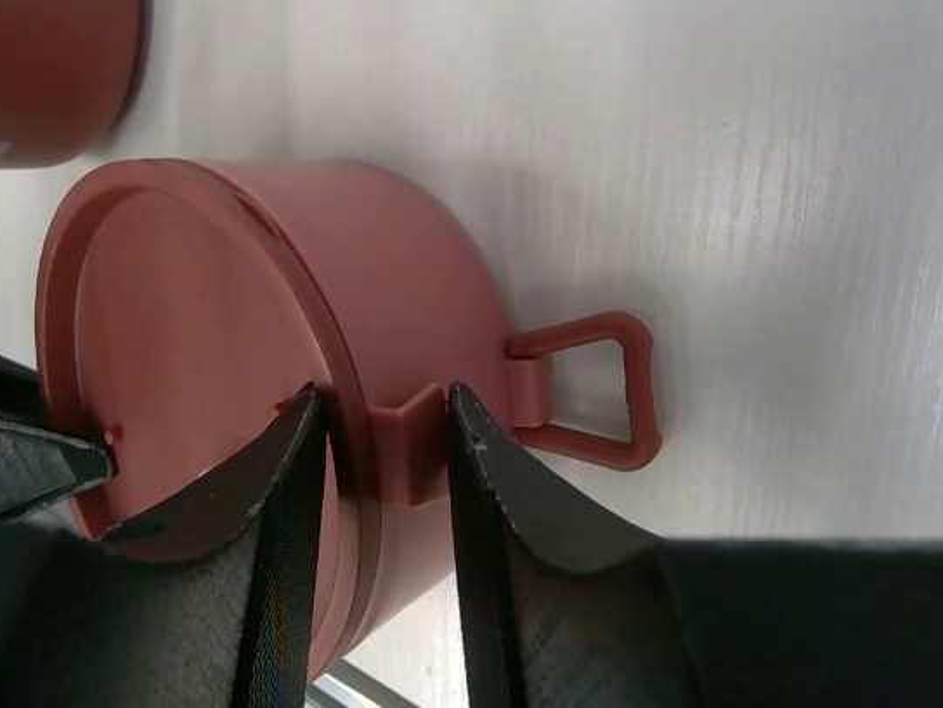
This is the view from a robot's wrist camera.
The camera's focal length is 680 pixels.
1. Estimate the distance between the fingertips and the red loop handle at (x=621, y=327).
That's about 57 mm.
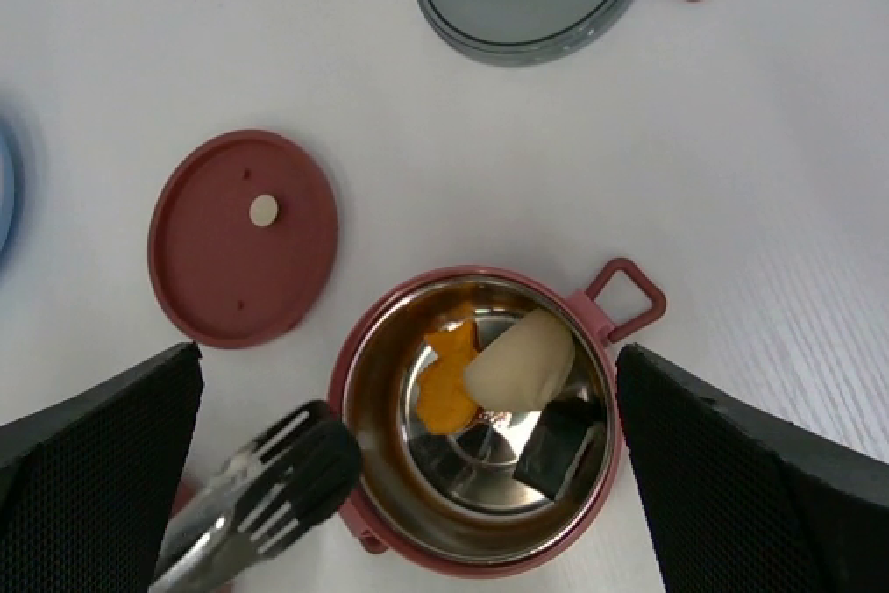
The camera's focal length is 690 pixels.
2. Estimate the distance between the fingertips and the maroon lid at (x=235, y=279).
That's about 327 mm.
